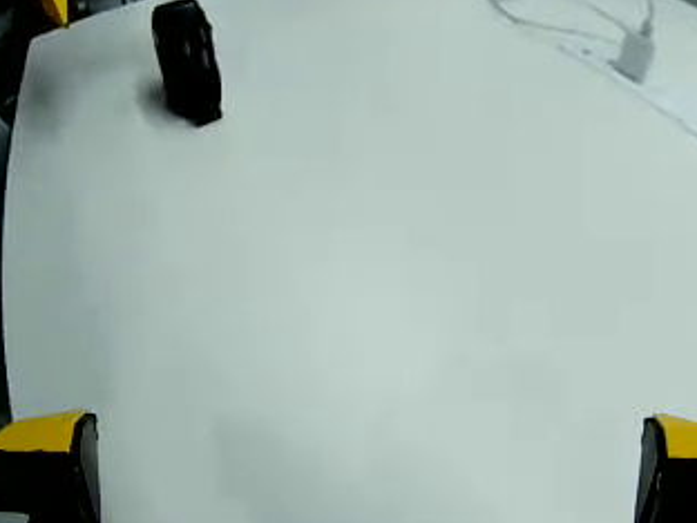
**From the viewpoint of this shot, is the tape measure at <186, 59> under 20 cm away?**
no

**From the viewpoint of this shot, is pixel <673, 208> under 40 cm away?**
yes

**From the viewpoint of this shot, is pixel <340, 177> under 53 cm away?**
yes

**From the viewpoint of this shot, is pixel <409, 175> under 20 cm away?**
no

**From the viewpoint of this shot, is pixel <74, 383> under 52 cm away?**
yes

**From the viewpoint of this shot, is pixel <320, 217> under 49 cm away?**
yes

